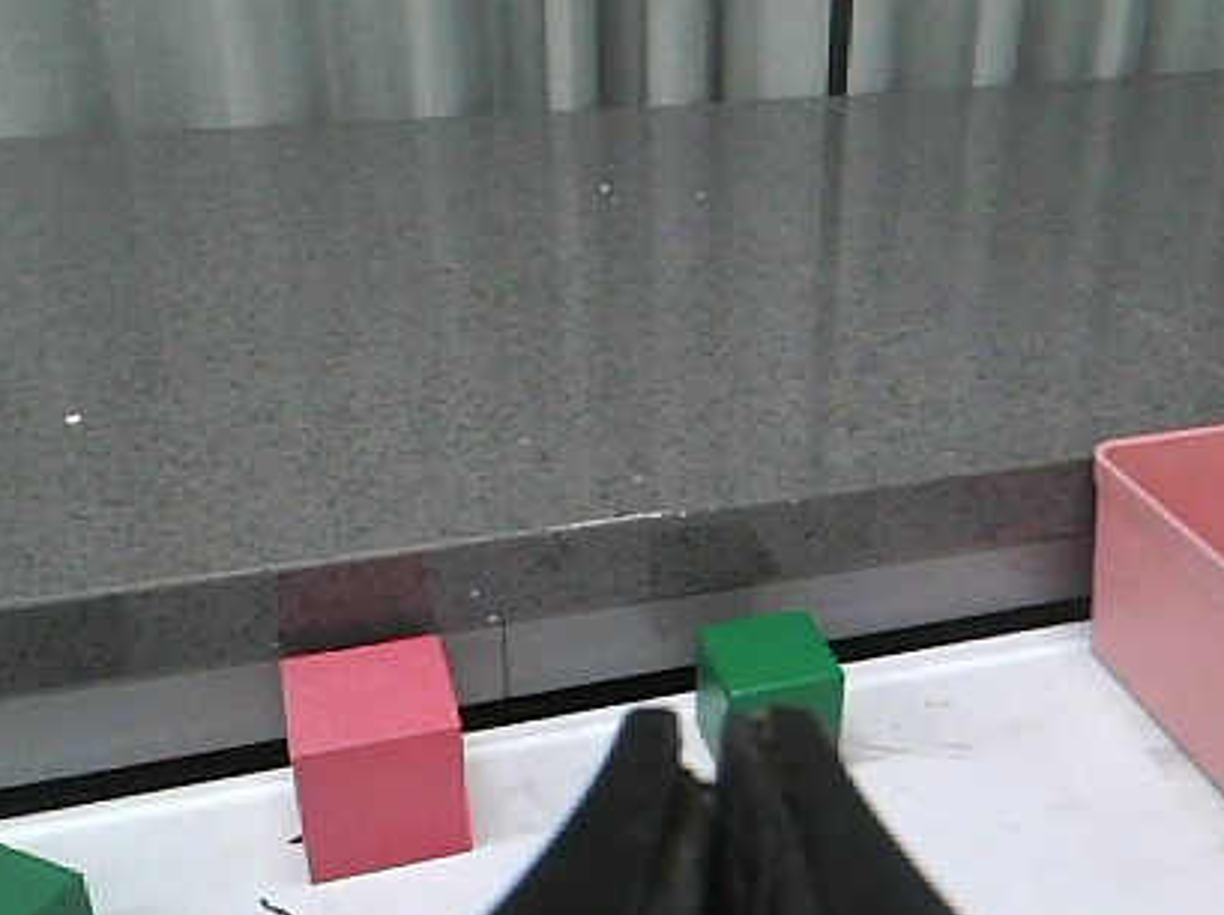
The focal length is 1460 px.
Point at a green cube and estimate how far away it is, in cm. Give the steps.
Pixel: (767, 683)
Edge pixels: (697, 692), (846, 674)
Size in the image = sqrt((846 - 697)^2 + (692 - 674)^2) = 150 px
True size: about 6.2 cm
Distance = focal length * true size / size in the image = 1460 * 6.2 / 150 = 60.3 cm
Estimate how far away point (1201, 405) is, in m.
0.692
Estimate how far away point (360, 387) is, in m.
0.689
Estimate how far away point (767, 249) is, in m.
0.870
